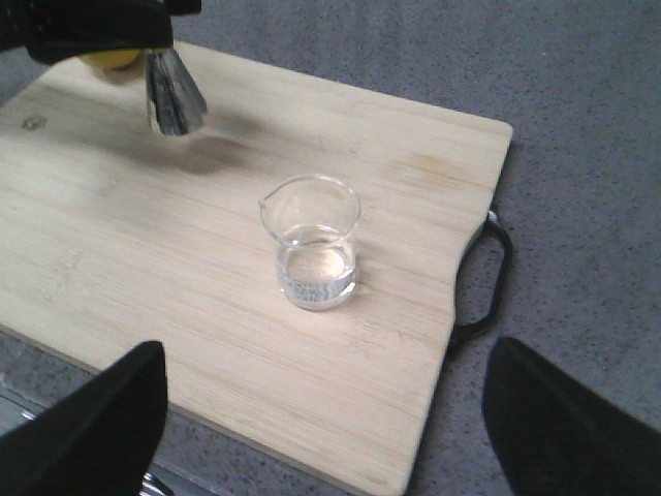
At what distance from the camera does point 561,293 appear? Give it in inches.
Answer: 12.0 inches
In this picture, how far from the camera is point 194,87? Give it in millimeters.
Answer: 324 millimeters
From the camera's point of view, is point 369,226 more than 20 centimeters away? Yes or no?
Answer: yes
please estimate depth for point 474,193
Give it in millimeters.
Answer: 335 millimeters
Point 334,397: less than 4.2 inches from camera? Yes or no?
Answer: no
